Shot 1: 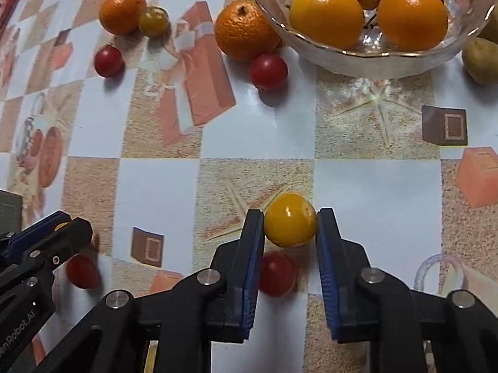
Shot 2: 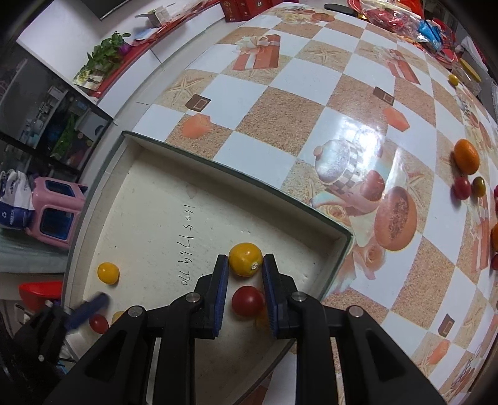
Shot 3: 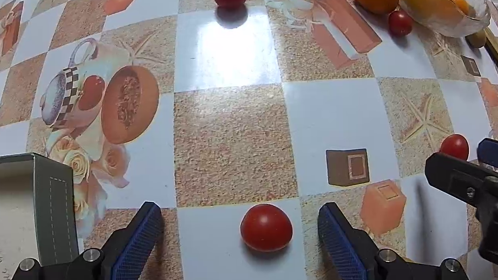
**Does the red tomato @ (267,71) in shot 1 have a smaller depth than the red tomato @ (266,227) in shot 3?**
no

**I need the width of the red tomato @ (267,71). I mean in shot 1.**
2.0 cm

